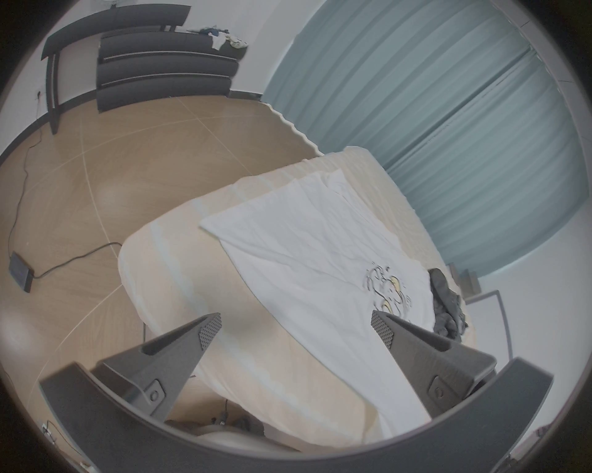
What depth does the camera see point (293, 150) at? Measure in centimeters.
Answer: About 134.3 centimeters from the camera.
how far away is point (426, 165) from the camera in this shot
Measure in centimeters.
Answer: The depth is 109.2 centimeters.
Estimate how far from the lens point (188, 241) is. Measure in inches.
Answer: I'd say 7.4 inches.
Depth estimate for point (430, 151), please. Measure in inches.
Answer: Approximately 39.7 inches.
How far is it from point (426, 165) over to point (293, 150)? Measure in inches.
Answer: They're about 47.7 inches apart.
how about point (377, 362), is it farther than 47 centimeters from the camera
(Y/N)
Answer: N
